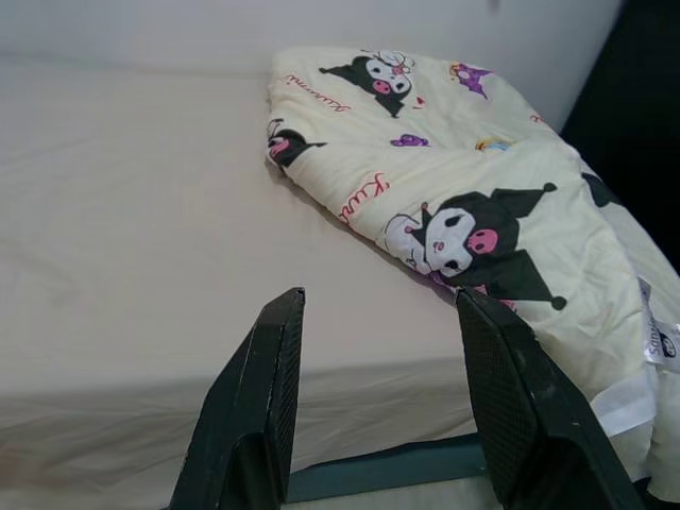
Input: how far away is the spot at (400,260) from the camera in this shot
Use a full sentence.
Output: The spot at (400,260) lies at roughly 64.9 cm from the camera.
Input: how far away is the blanket near (446,181) from the camera in this shot
Use a full sentence.
Output: The blanket near (446,181) lies at roughly 63.9 cm from the camera.
Input: how far away is the spot at (94,468) from the camera in this shot
Use a full sentence.
Output: The spot at (94,468) lies at roughly 52.9 cm from the camera.
Input: how far away is the spot at (579,170) from the camera in this shot
Use a full sentence.
Output: The spot at (579,170) lies at roughly 63.8 cm from the camera.
Input: how far away is the spot at (391,121) from the camera in this shot
Use a full sentence.
Output: The spot at (391,121) lies at roughly 89.0 cm from the camera.
Input: how far away is the spot at (550,374) from the camera in this shot
Use a full sentence.
Output: The spot at (550,374) lies at roughly 7.5 cm from the camera.
